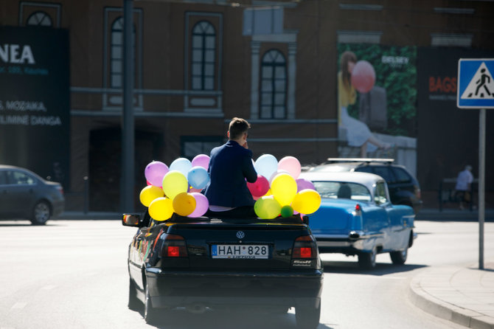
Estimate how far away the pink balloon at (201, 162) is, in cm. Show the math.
Edges: (192, 159), (209, 163)
True size ≈ 18.6 cm
Apparent size = sqrt((209 - 192)^2 + (163 - 159)^2) = 17 px
Focal length ≈ 1730 px
Distance = focal length * true size / apparent size = 1730 * 18.6 / 17 = 1892.8 cm
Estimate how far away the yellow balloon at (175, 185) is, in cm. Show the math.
Edges: (172, 170), (172, 200)
True size ≈ 27.4 cm
Apparent size = 200 - 170 = 30 px
Distance = focal length * true size / apparent size = 1730 * 27.4 / 30 = 1580.1 cm
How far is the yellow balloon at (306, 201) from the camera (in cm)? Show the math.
Edges: (291, 202), (321, 202)
True size ≈ 28.0 cm
Apparent size = 321 - 291 = 30 px
Distance = focal length * true size / apparent size = 1730 * 28.0 / 30 = 1614.7 cm
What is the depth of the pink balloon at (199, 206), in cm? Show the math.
Edges: (198, 192), (198, 217)
True size ≈ 22.3 cm
Apparent size = 217 - 192 = 25 px
Distance = focal length * true size / apparent size = 1730 * 22.3 / 25 = 1543.2 cm
